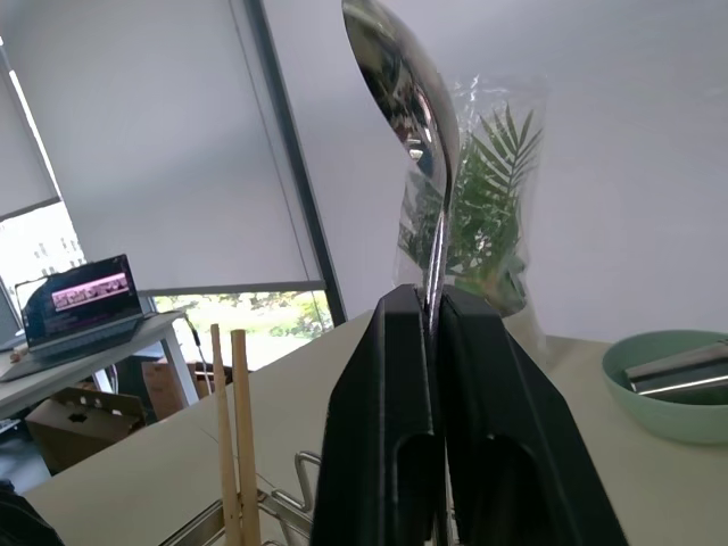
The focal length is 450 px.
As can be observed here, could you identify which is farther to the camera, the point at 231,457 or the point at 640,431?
the point at 640,431

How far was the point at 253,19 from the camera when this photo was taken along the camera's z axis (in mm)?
1109

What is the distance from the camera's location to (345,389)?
6.8 centimetres

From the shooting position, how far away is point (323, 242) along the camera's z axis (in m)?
1.22

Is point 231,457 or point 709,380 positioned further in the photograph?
point 709,380

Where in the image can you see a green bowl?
[673, 423]

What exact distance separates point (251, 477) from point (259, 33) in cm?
114.1

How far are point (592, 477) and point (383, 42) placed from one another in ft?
0.30

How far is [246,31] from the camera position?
114.0cm

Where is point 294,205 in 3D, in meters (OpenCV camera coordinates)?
(-0.179, -0.187, 1.251)

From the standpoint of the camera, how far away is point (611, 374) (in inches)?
16.33

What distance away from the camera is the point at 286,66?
3.533 ft

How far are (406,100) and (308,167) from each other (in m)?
1.09

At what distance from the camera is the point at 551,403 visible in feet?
0.21

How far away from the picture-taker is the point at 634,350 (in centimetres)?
43.2

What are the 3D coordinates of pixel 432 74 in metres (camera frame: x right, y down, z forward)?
(0.016, -0.042, 0.095)
